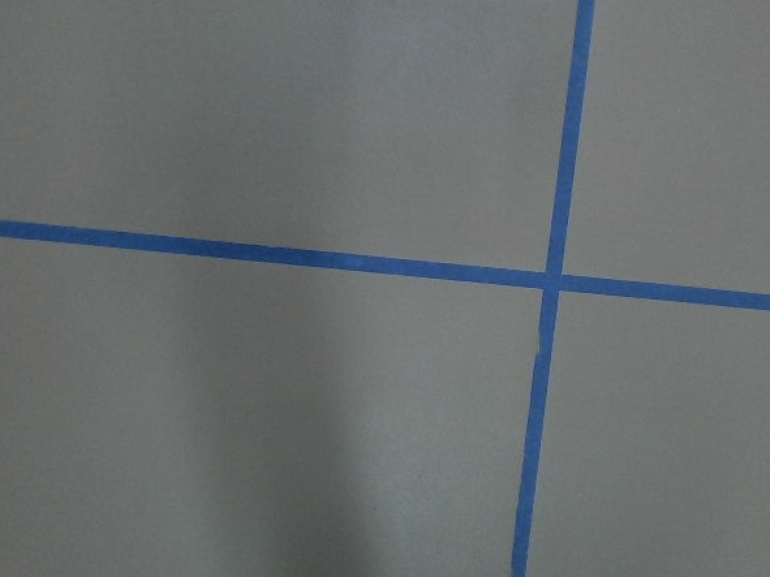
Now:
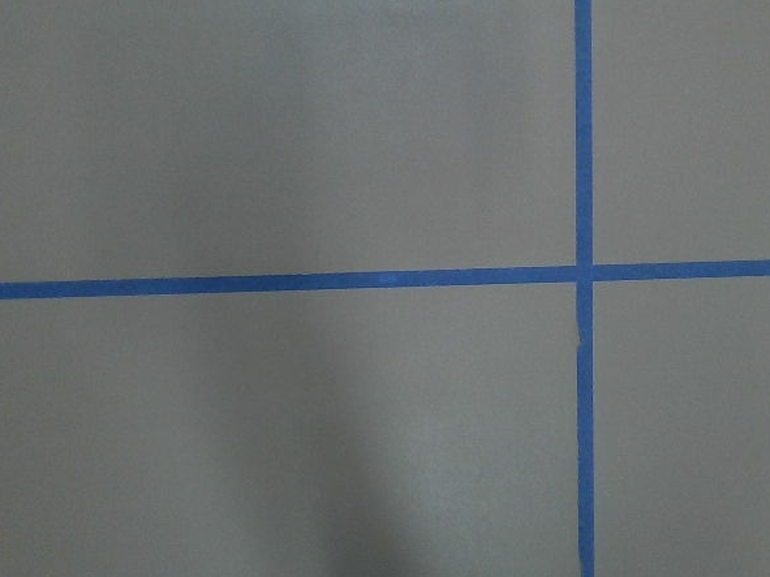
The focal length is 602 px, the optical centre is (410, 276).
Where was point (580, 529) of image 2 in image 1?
[516, 533]
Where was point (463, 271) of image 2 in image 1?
[431, 264]
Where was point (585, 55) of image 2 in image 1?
[581, 62]
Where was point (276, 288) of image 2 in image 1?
[241, 258]
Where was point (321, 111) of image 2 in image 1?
[308, 84]
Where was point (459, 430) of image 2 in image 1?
[408, 422]
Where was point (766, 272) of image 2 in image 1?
[732, 303]
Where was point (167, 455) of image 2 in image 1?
[111, 412]
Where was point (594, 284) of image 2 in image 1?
[560, 294]
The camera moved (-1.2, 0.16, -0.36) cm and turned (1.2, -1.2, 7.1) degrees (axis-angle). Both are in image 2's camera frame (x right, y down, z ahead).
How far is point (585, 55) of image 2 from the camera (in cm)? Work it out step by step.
Same point in image 1: (581, 62)
Lens distortion: small
Corrected for the turn = (581, 62) rotated by (-1.2, 1.2, -7.1) degrees = (566, 55)
Parallax in x = 566 - 585 = -19 px
Pixels from centre = 566 - 410 = 156 px
Depth = (focal length * move right - pixels from centre * move ahead) / parallax = (602 * (-1.2) - 156 * (-0.36)) / (-19) = (-722.4 - (-56.16)) / (-19) = -666.24 / (-19) = 35.1 cm
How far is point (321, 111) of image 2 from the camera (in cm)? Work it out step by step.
Same point in image 1: (308, 84)
Lens distortion: small
Corrected for the turn = (308, 84) rotated by (-1.2, 1.2, -7.1) degrees = (300, 112)
Parallax in x = 300 - 321 = -21 px
Pixels from centre = 300 - 410 = -110 px
Depth = (focal length * move right - pixels from centre * move ahead) / parallax = (602 * (-1.2) - (-110) * (-0.36)) / (-21) = (-722.4 - 39.6) / (-21) = -762 / (-21) = 36.3 cm
